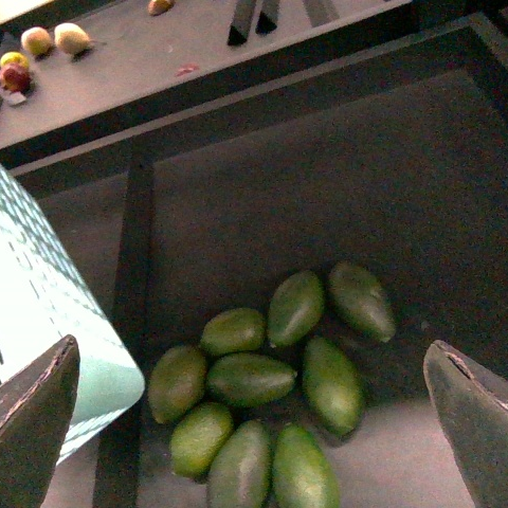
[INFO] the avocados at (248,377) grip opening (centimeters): 6
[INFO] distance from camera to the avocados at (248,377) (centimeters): 45
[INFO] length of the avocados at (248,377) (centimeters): 10
